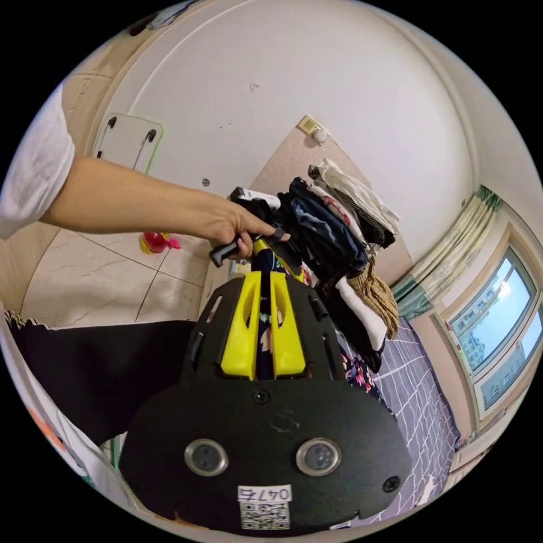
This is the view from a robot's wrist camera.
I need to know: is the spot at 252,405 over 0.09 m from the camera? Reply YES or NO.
NO
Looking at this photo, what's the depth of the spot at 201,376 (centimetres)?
5.5 cm
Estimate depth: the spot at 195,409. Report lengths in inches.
1.5 in
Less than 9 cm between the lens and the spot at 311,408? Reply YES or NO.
YES
